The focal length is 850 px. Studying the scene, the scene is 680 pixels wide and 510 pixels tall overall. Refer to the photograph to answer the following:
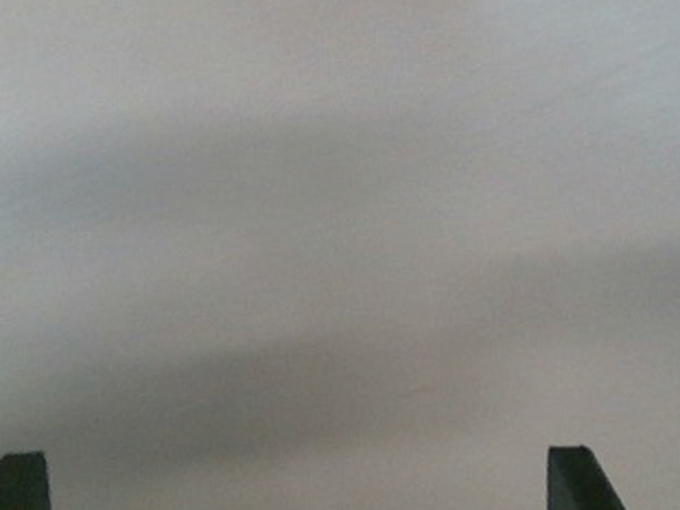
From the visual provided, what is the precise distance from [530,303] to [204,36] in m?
0.141

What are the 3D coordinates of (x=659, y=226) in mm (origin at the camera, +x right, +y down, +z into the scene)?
(104, -9, 275)

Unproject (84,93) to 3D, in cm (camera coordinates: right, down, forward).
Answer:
(-8.8, -5.6, 28.8)

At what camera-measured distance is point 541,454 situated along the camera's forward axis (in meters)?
0.293

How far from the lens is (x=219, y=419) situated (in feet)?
0.999

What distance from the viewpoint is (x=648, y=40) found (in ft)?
0.866

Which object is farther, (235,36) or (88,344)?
(88,344)

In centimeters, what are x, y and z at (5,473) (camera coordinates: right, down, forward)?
(-5.5, 3.5, 14.4)

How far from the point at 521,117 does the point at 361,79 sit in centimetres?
5.4

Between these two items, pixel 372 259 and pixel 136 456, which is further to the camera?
pixel 136 456

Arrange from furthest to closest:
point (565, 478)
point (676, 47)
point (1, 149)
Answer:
1. point (1, 149)
2. point (676, 47)
3. point (565, 478)

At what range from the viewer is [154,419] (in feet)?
1.008

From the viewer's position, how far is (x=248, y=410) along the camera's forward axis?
0.994 feet

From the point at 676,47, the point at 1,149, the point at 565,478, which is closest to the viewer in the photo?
the point at 565,478

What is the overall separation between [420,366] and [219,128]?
4.16 inches

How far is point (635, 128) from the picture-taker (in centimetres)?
27.0

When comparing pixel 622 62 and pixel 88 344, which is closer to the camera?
pixel 622 62

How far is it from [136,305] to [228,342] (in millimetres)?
35

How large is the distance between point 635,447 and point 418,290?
8.9cm

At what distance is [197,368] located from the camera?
302 mm

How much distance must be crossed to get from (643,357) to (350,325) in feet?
0.321

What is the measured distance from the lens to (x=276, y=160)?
28.5 centimetres

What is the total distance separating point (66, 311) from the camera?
0.994 feet
